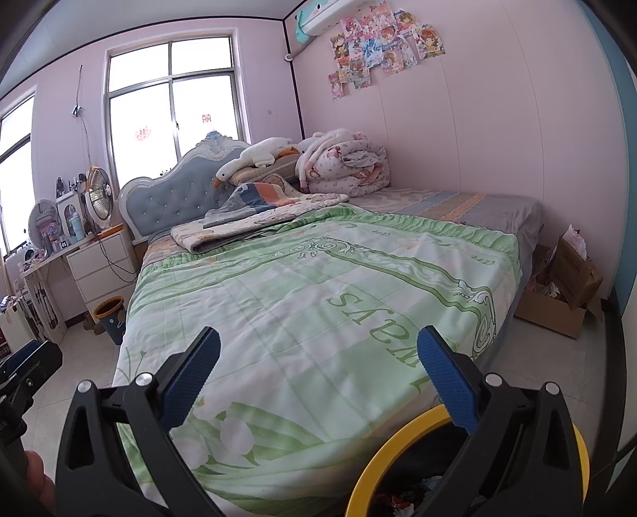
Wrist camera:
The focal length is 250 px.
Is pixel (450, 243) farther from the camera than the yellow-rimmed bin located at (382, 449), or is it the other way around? Pixel (450, 243)
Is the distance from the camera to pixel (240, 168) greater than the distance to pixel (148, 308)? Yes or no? Yes
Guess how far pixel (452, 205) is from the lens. 42 inches
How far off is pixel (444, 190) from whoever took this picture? 59 inches
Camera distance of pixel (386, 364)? 12 inches
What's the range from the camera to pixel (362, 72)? 63 inches
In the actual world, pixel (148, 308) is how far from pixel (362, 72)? 85 inches
